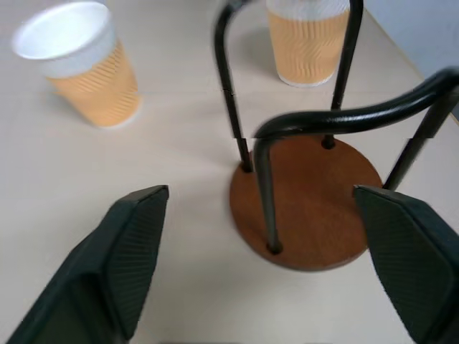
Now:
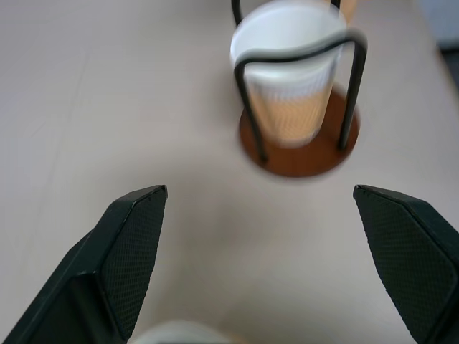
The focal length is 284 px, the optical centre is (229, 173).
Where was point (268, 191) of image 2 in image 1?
[273, 286]
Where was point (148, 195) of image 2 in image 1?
on the gripper
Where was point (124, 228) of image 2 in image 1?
on the gripper
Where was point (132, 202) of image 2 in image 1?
on the gripper
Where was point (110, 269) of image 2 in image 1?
on the gripper
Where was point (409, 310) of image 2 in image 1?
on the gripper
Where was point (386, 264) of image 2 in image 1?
on the gripper
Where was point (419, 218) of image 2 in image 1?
on the gripper
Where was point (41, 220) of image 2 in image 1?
out of view
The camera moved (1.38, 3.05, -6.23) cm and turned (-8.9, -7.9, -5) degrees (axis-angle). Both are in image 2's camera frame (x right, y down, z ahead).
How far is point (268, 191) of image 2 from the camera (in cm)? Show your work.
Same point in image 1: (273, 286)
Lens distortion: small
With the camera's turn undone = (273, 286) rotated by (8.9, 7.9, 5) degrees = (303, 245)
Parallax in y = 245 - 191 = 54 px
Pixels from centre = 245 - 173 = 72 px
Depth = (focal length · move down - pixels from centre · move ahead) / parallax = (284 · 3.05 - 72 · (-6.23)) / 54 = (866.2 - (-448.56)) / 54 = 1314.76 / 54 = 24.3 cm
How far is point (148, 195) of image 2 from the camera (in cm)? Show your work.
Same point in image 1: it moves with the camera, so can't triangulate
Estimated depth ≈ 8.7 cm
